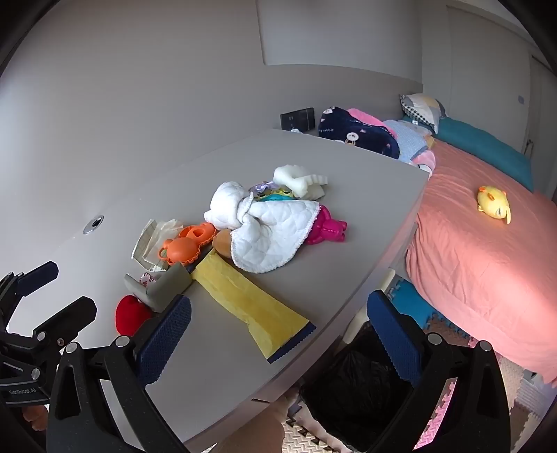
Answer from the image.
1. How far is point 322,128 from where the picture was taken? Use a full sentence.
Point 322,128 lies at roughly 0.709 m from the camera.
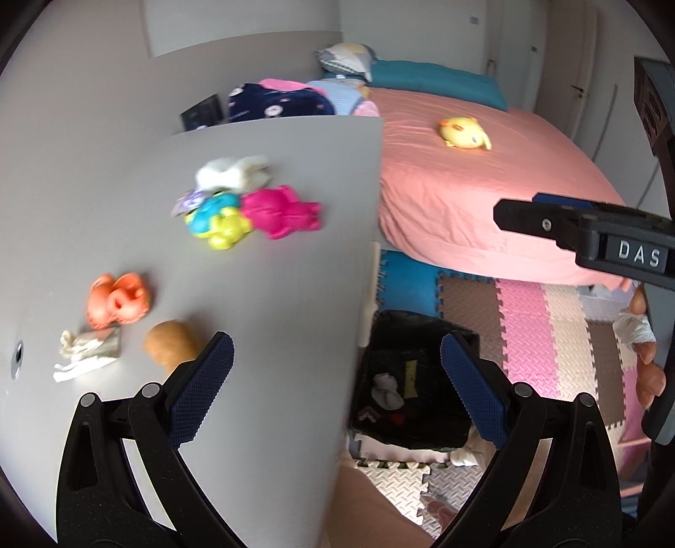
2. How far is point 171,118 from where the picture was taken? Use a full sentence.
Point 171,118 lies at roughly 0.454 m from the camera.
